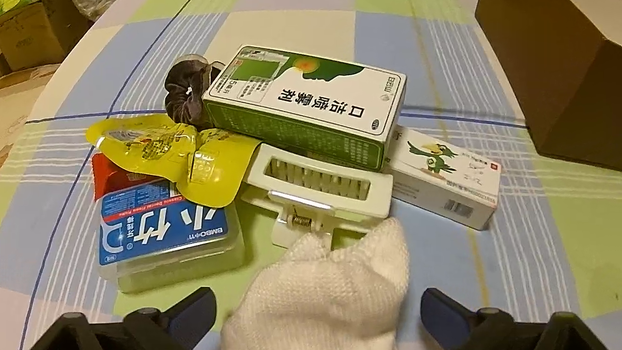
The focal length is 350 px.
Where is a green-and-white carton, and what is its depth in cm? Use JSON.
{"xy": [300, 102], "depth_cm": 18.7}
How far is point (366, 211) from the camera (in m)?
0.183
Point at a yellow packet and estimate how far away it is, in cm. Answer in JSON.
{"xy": [207, 163], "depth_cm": 18.7}
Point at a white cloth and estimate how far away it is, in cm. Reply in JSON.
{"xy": [316, 320], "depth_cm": 13.0}
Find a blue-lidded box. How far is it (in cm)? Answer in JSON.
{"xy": [156, 238], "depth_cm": 16.4}
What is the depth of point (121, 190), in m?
0.181
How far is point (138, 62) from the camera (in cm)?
30.3
